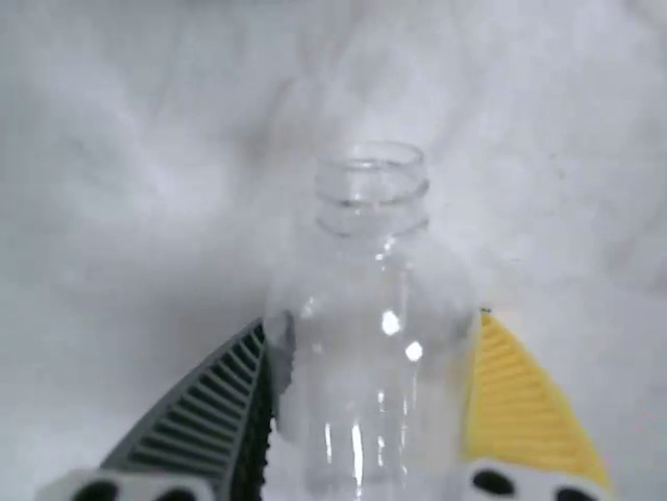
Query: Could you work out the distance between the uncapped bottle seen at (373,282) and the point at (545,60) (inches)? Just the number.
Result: 2.4
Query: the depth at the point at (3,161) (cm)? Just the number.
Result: 11.0
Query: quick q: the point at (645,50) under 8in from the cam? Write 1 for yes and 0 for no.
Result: 1
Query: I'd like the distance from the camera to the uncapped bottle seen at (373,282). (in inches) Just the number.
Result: 4.4
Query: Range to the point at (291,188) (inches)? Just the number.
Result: 4.5
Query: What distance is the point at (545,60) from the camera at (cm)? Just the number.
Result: 10.3
